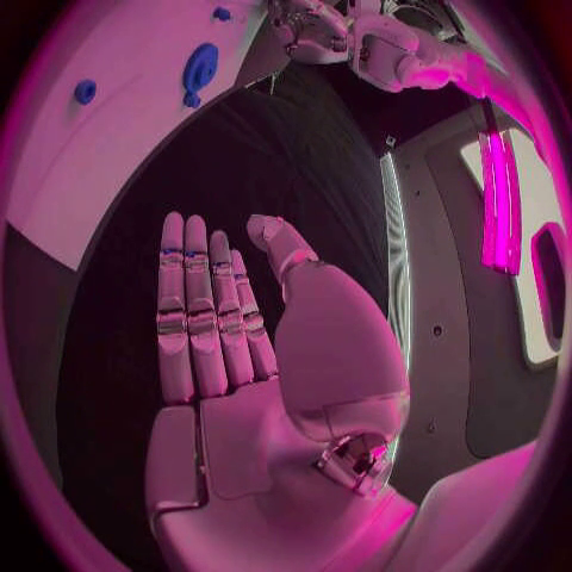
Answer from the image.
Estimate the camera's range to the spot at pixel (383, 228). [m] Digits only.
1.64
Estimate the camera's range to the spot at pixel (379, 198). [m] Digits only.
1.71
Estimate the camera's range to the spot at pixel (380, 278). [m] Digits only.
1.44
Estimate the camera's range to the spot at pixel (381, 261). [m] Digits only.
1.50
